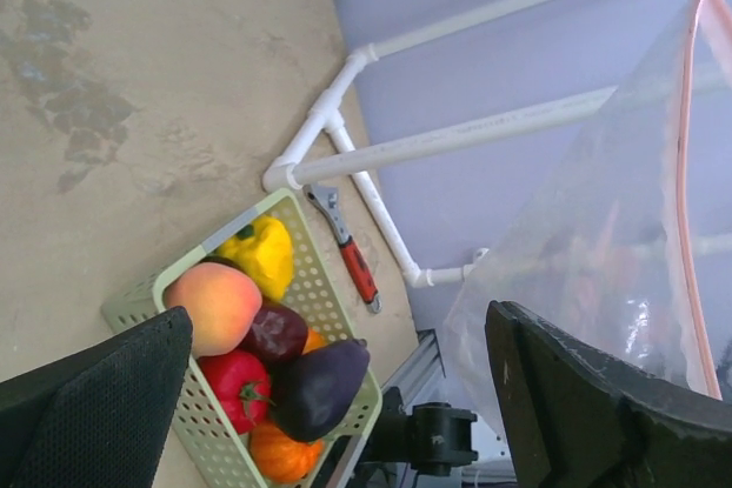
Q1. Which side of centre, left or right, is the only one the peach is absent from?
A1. Right

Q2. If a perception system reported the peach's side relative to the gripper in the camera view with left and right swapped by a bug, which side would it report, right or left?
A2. Right

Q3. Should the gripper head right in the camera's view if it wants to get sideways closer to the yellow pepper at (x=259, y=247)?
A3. No

